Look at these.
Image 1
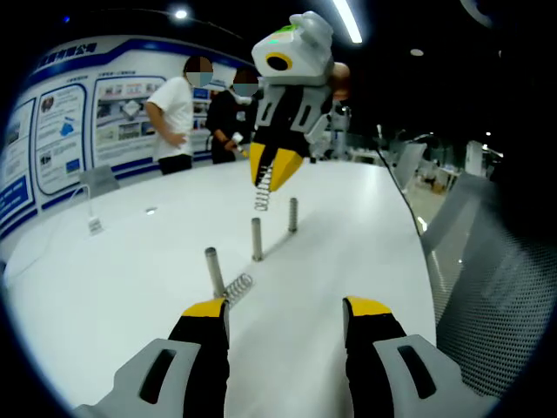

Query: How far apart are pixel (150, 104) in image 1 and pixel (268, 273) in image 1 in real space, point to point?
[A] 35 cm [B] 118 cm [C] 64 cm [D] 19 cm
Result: B
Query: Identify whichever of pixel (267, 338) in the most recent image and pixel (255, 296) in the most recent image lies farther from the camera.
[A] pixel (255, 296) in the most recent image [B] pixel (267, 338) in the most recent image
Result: A
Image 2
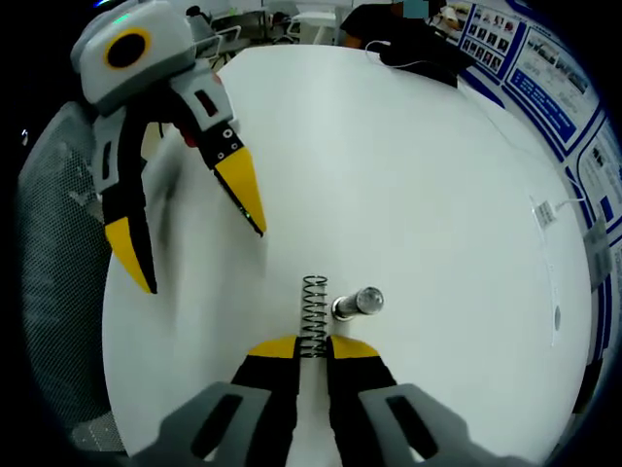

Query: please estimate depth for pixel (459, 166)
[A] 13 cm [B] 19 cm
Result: B
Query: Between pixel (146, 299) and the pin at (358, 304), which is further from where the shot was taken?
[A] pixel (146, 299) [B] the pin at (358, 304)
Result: A
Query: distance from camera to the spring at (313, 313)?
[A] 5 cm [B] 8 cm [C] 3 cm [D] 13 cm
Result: D
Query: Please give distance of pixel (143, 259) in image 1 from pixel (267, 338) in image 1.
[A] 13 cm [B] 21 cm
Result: B
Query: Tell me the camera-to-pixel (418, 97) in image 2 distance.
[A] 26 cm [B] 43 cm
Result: A
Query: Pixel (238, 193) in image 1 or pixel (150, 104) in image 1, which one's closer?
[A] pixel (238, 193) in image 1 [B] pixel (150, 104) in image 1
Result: A
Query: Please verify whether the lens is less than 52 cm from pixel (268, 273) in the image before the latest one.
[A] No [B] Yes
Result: B
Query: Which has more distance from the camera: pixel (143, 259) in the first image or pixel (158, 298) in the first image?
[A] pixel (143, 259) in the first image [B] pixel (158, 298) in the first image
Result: A
